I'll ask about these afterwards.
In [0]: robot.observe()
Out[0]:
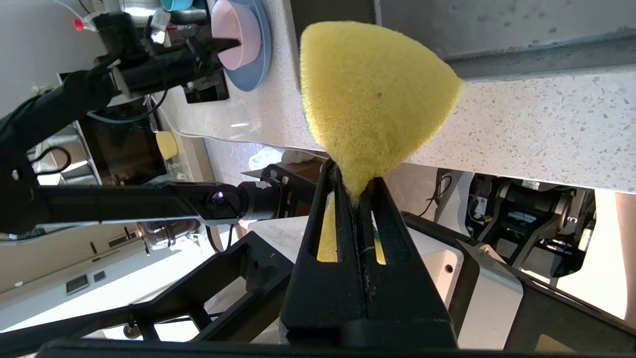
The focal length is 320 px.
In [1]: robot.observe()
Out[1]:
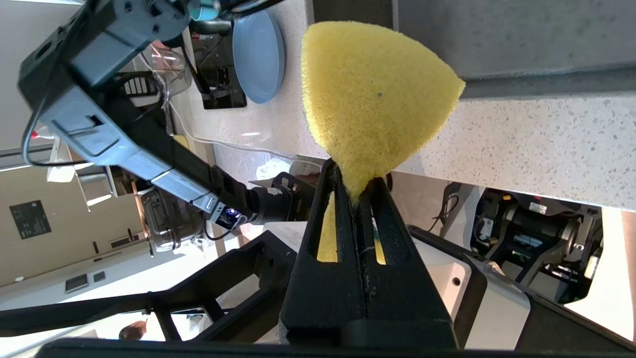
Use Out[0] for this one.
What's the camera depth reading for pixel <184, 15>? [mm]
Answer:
The camera is 886 millimeters from pixel <184, 15>.
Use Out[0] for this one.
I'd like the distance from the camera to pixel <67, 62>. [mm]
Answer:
Looks like 1348 millimeters.
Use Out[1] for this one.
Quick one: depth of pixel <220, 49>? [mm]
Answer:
The depth is 937 millimeters.
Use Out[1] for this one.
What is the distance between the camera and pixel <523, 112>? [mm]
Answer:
That's 320 millimeters.
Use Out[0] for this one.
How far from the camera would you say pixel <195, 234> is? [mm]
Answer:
1470 millimeters or so.
